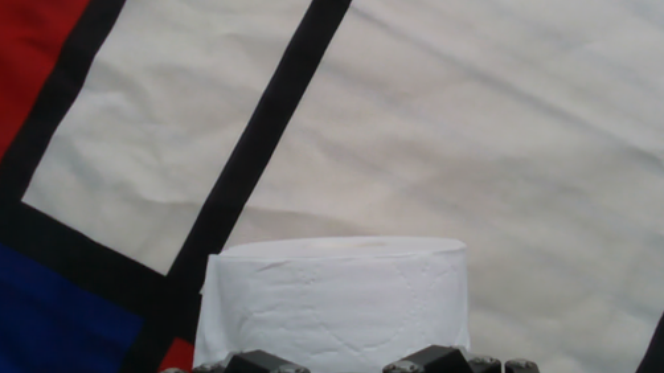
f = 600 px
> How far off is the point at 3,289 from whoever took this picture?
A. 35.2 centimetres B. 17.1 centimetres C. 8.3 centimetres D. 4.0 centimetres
A. 35.2 centimetres
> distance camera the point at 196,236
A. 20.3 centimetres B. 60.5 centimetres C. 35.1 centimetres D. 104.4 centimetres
C. 35.1 centimetres
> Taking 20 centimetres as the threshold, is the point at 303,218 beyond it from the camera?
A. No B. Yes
B. Yes
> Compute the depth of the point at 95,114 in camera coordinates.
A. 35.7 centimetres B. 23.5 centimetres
A. 35.7 centimetres
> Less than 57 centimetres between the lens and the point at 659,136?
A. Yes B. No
A. Yes
